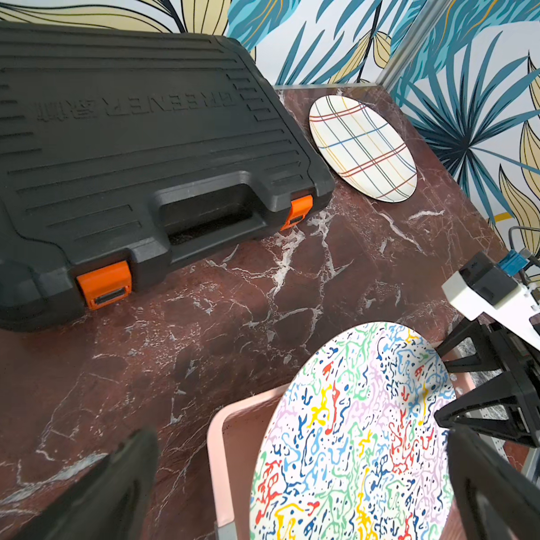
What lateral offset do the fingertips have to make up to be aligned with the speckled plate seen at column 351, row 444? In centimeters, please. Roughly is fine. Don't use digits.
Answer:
Right by five centimetres
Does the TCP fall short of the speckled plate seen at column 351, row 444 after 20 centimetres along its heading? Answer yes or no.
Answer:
No
